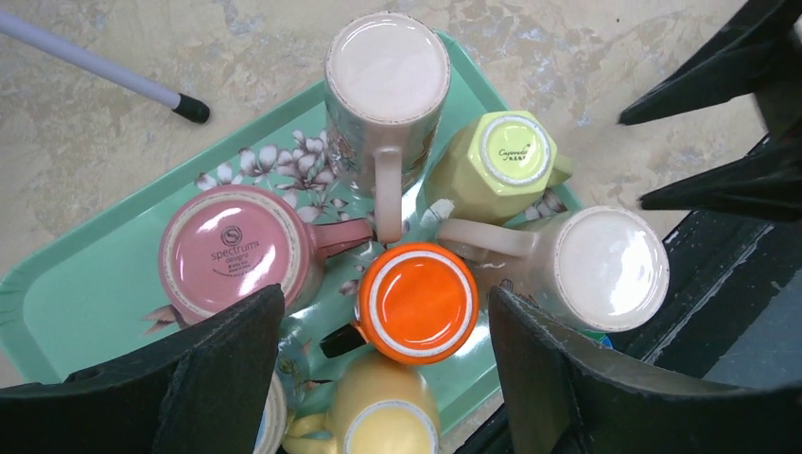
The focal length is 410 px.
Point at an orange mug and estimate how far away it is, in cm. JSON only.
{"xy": [416, 297], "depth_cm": 27.2}
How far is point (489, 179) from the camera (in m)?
0.264
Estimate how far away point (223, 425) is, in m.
0.098
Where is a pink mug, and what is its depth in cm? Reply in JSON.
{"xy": [240, 246], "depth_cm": 23.5}
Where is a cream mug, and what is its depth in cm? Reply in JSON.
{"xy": [379, 418], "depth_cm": 24.0}
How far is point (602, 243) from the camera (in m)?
0.237
